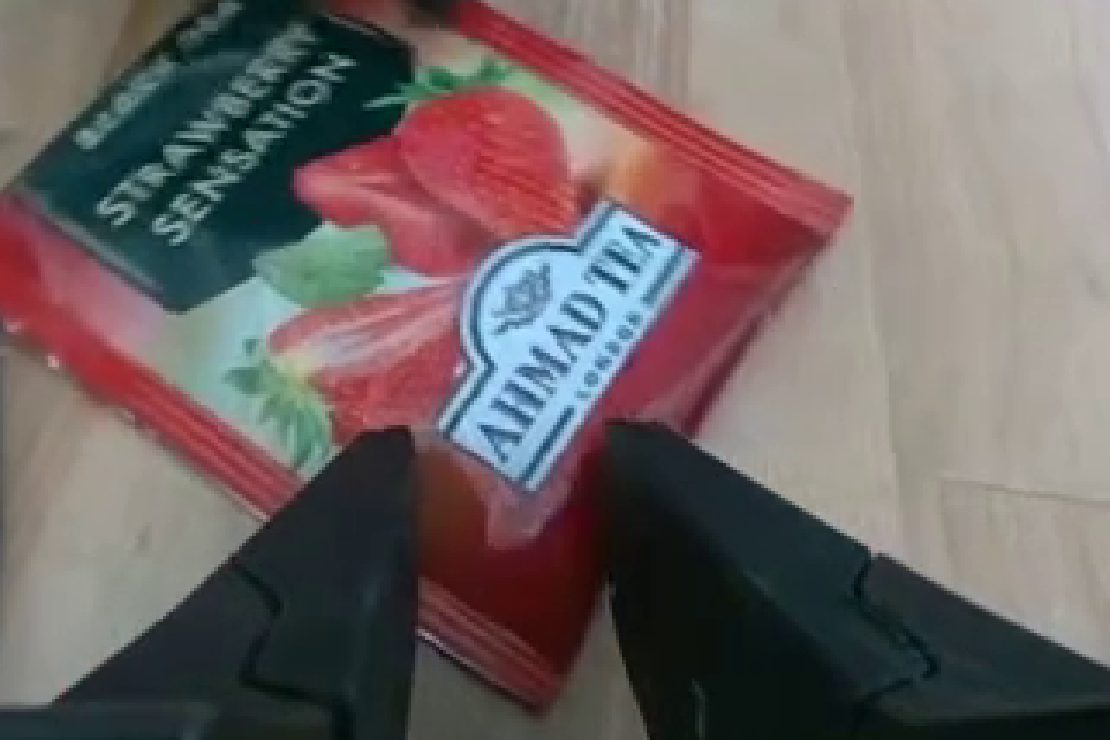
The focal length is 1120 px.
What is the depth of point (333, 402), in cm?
12.2
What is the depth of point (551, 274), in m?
0.133
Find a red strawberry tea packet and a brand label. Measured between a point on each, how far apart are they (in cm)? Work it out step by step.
Red strawberry tea packet: at (371, 226), depth ≈ 13.5 cm
Brand label: at (565, 302), depth ≈ 13.1 cm
Offset across the image ≈ 2.4 cm
Depth offset = 13.5 - 13.1 = 0.4 cm
Straight-line distance = √(offset across the image² + depth offset²) = √(2.4² + 0.4²) = 2.4 cm
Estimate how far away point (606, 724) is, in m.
0.112
